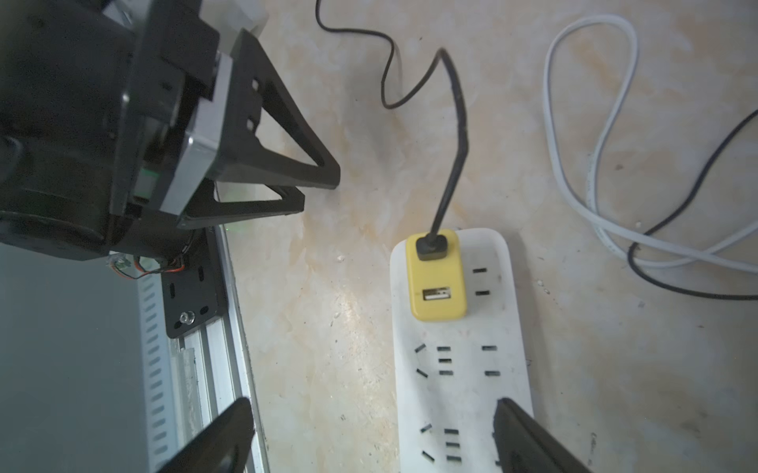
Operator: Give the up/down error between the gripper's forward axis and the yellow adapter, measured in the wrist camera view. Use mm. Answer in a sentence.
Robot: In the gripper's frame, the yellow adapter sits relative to its pointing line, up or down, at 19 mm up.
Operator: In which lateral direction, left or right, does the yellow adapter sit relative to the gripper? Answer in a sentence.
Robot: The side of the gripper that the yellow adapter is on is the right.
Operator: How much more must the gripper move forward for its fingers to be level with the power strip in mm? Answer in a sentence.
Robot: The forward offset of the power strip from the gripper's fingertips along the gripper's axis is 48 mm.
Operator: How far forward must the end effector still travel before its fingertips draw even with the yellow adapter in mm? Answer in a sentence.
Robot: The fingertips would draw even with the yellow adapter after a forward move of 41 mm.
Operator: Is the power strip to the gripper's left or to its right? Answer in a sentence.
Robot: From the hand's current position, the power strip is to the right.
